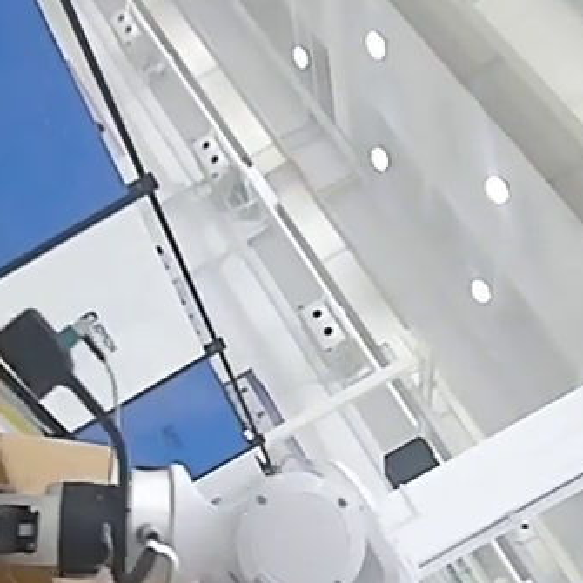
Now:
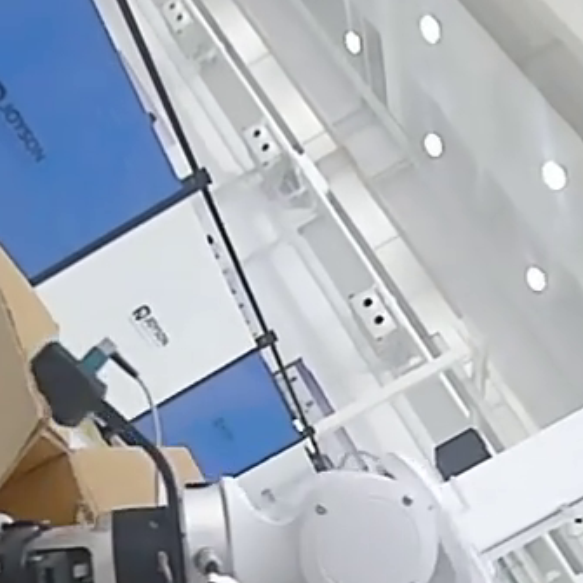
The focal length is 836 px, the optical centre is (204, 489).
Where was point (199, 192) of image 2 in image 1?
[146, 197]
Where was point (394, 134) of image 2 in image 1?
[341, 149]
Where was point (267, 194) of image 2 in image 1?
[216, 205]
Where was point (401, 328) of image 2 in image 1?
[350, 338]
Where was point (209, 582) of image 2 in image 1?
[148, 548]
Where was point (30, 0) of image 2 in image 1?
out of view
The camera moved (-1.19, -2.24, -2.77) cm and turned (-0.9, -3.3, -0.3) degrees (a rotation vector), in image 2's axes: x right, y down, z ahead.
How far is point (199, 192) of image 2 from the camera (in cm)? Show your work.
Match in image 1: (146, 197)
Lens distortion: small
With the camera's turn undone = (146, 197) rotated by (0.9, 3.3, 0.3) degrees = (196, 183)
Disparity in y = 183 - 192 = -9 px, too small to triangulate
Depth ≈ 366.0 cm
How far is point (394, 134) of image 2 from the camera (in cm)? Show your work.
Match in image 1: (341, 149)
Lens distortion: small
With the camera's turn undone = (341, 149) rotated by (0.9, 3.3, 0.3) degrees = (394, 130)
Disparity in y = 130 - 134 = -4 px, too small to triangulate
Depth ≈ 737.2 cm
